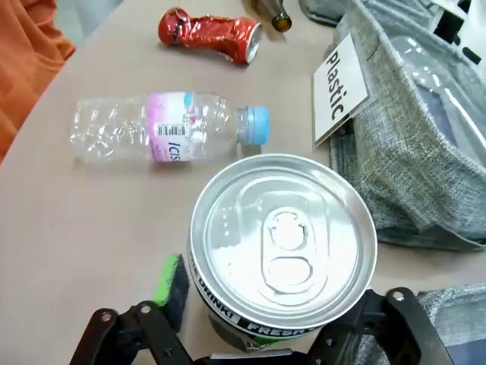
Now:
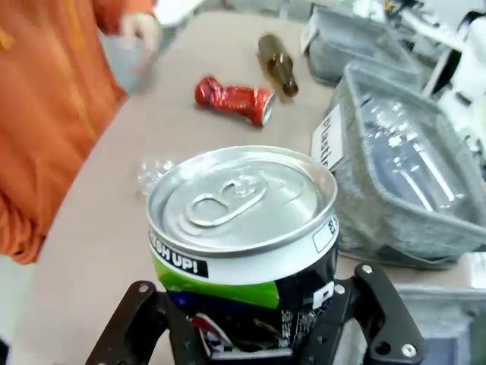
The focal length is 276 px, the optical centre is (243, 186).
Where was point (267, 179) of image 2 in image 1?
moved
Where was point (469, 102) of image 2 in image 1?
[478, 59]
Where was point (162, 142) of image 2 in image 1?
[113, 91]
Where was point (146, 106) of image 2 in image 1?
[99, 51]
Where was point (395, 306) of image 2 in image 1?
on the gripper
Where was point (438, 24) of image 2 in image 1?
out of view
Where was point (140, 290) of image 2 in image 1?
on the gripper
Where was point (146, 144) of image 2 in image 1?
[93, 96]
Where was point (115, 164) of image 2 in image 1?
[53, 125]
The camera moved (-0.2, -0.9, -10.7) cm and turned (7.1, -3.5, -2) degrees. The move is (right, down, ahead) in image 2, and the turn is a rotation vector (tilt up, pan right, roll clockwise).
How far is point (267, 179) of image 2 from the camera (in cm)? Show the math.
Same point in image 1: it moved, so can't triangulate
Estimated depth ≈ 10.8 cm
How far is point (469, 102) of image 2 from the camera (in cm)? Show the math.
Same point in image 1: (478, 59)
Lens distortion: too large to triangulate
Estimated depth ≈ 55.2 cm
